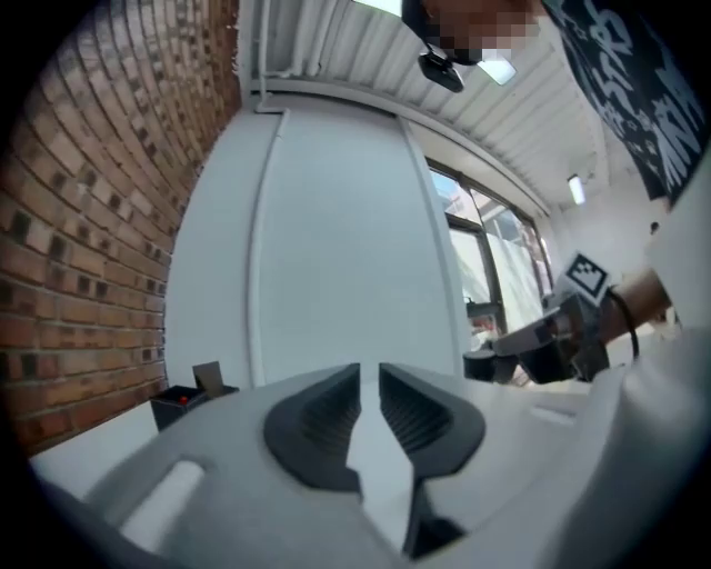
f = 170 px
Relative to the camera, the surface at (371, 432) sits at a depth of 12.0 inches.
The direct distance between the surface at (439, 259) and the surface at (260, 185) works out to 36.9 inches.
Looking at the surface at (410, 266) and the surface at (351, 305), the one further back is the surface at (410, 266).
The camera is separated from the surface at (491, 210) by 66.9 inches.
The surface at (439, 259) appears at a camera distance of 32.6 inches.
